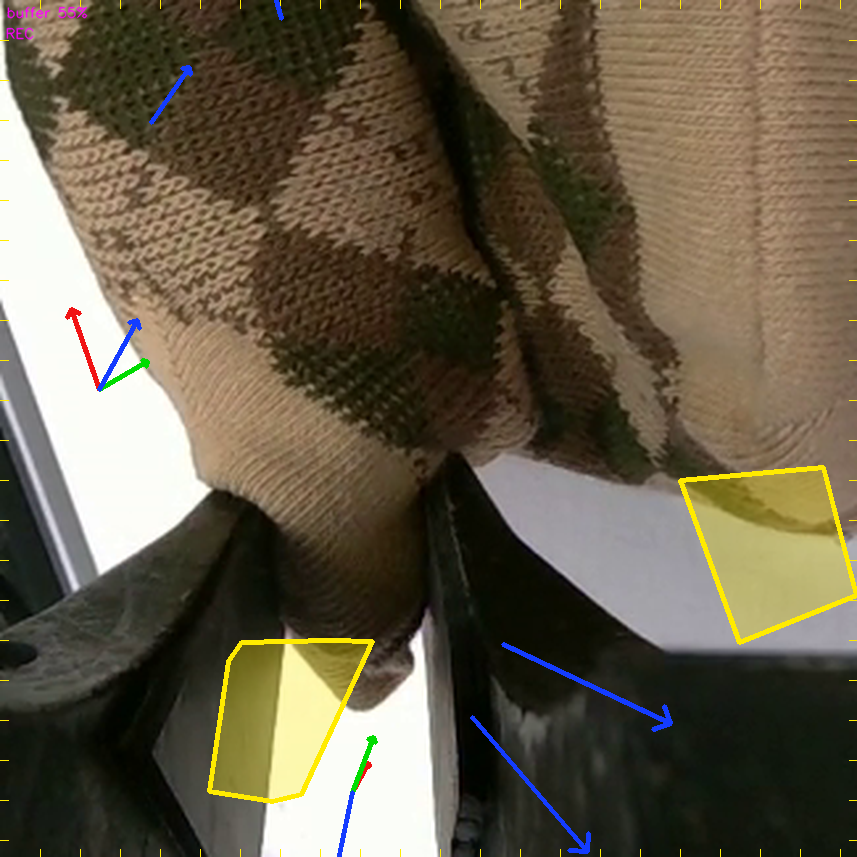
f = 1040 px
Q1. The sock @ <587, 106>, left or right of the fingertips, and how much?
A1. 2.2 centimetres right.

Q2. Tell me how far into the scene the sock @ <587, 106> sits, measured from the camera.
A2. Around 8.8 centimetres.

